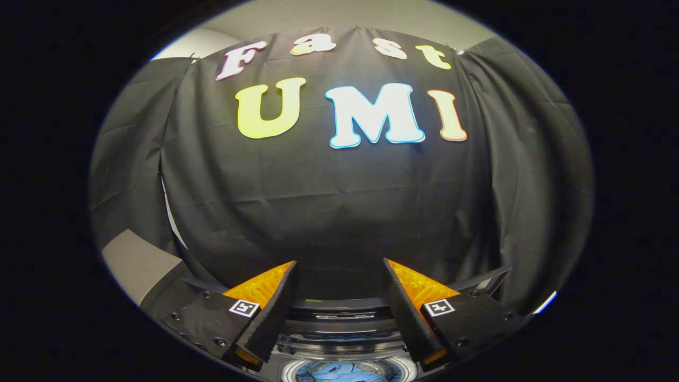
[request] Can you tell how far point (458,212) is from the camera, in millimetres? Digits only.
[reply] 664
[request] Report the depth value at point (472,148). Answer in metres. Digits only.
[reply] 0.589
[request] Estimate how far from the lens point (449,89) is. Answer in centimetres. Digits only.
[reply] 53.5
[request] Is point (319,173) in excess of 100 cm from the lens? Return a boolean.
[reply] false
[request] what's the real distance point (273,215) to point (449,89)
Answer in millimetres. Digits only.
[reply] 1026
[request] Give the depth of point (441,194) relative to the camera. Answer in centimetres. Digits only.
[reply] 62.7
